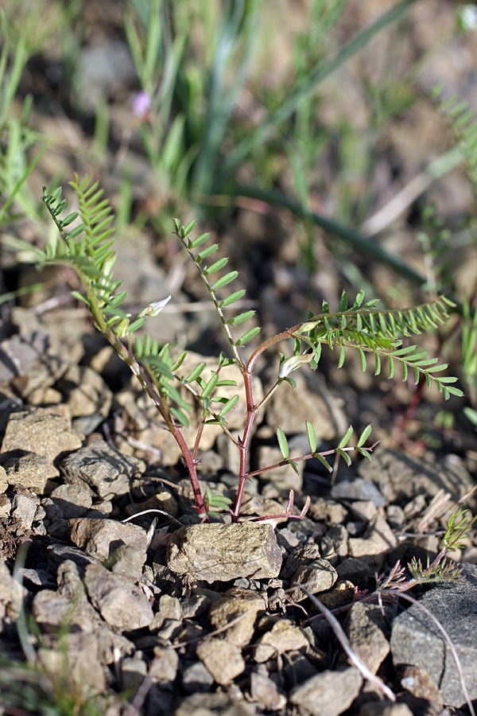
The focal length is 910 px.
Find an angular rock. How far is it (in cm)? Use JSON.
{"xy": [224, 551], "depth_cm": 25.8}
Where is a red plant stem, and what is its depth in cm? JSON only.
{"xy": [164, 414], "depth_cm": 25.2}
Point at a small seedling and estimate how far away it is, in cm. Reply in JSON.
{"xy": [202, 386], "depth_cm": 26.0}
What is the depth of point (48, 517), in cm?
26.8
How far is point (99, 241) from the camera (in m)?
0.251
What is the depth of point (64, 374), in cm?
32.3
